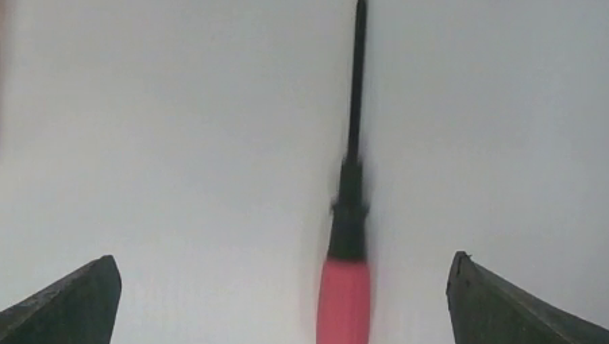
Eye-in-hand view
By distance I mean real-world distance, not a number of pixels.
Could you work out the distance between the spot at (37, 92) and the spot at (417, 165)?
Around 16.2 centimeters.
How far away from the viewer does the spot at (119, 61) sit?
Around 23.9 centimeters.
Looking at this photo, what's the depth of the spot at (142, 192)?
Around 24.8 centimeters.
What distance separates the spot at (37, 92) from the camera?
Around 24.6 centimeters.
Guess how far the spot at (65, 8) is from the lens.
Around 23.8 centimeters.
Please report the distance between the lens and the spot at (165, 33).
Around 23.5 centimeters.
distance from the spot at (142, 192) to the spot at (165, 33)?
Around 6.7 centimeters.
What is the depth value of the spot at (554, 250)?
Around 23.0 centimeters.
